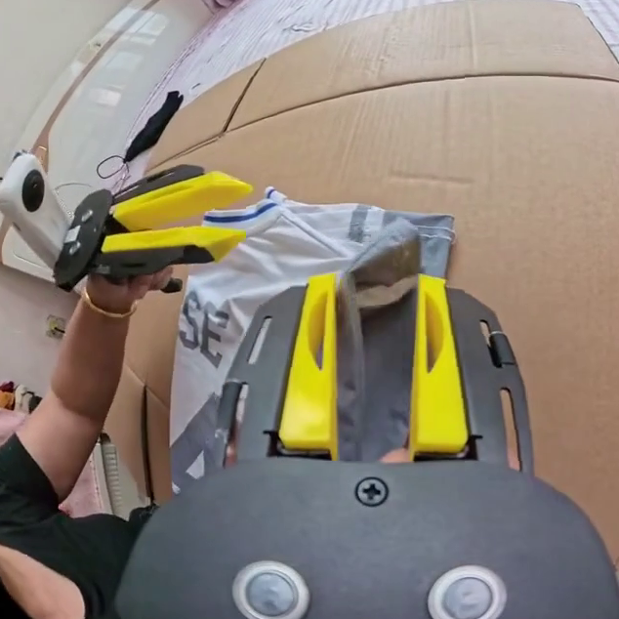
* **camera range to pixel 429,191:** 0.273 meters.
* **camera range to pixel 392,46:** 0.348 meters.
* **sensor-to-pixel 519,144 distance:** 0.211 meters.
